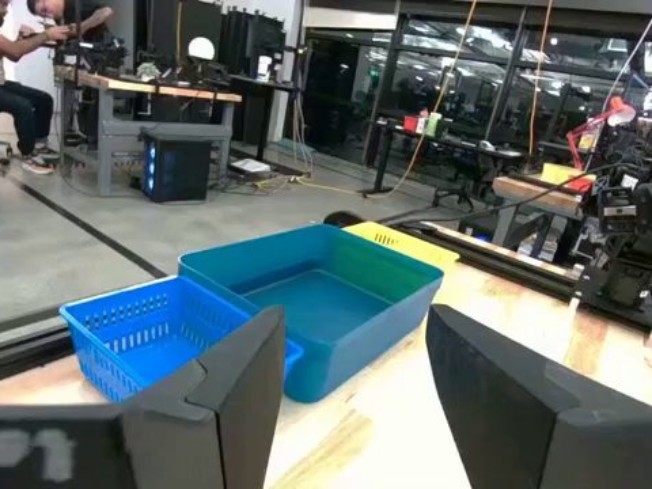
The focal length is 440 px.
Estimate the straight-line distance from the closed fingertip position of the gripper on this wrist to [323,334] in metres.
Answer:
0.369

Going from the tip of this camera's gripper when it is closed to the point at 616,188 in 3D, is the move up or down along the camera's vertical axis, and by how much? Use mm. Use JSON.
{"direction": "up", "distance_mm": 87}

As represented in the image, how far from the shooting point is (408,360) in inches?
17.80

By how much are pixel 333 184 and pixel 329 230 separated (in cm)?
430.3

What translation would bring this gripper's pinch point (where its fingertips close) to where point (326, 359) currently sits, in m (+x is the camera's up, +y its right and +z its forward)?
(-0.069, -0.008, 0.232)

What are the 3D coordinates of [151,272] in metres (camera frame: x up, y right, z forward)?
(-0.145, -0.910, 2.277)

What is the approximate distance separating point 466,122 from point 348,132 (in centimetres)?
132.3

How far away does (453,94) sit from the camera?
4.469 meters

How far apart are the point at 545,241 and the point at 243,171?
268.9 cm

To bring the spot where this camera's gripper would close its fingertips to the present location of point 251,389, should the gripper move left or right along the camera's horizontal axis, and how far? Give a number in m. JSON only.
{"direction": "left", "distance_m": 0.021}

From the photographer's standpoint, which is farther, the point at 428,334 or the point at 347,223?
the point at 347,223

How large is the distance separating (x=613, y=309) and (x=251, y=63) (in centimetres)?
361.4

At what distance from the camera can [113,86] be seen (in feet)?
9.463

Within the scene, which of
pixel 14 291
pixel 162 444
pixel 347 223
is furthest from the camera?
pixel 14 291

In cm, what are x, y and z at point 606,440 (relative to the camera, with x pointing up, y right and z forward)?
(-2.3, 3.2, 5.0)

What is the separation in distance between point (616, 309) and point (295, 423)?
1.802 feet

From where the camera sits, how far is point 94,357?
30.6 centimetres

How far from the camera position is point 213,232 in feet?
9.705

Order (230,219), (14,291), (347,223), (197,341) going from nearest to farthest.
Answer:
(197,341), (347,223), (14,291), (230,219)

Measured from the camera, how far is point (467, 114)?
173.86 inches

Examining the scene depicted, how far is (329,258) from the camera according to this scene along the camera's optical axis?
0.615 metres

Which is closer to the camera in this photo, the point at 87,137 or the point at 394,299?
the point at 394,299

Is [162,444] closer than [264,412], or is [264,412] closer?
[162,444]

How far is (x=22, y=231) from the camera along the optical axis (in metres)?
2.447

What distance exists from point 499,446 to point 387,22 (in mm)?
5185

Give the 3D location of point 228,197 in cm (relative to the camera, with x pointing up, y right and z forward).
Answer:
(40.6, -84.4, 381.9)

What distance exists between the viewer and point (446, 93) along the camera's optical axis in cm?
449.8
